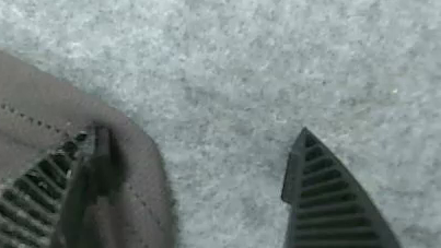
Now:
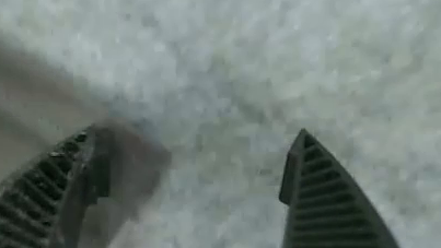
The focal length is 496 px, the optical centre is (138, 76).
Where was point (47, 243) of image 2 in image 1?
on the gripper
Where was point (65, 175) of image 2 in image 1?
on the gripper
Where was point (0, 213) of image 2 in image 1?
on the gripper
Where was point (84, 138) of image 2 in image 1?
on the gripper
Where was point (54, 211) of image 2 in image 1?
on the gripper
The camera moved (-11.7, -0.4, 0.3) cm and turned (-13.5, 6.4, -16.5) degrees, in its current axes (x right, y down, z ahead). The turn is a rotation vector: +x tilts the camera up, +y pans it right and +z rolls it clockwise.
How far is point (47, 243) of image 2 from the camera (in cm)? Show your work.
Match in image 1: it moves with the camera, so can't triangulate
Depth by eye ~ 8.9 cm
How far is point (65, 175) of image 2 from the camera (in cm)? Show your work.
Match in image 1: it moves with the camera, so can't triangulate
Depth by eye ~ 11.0 cm
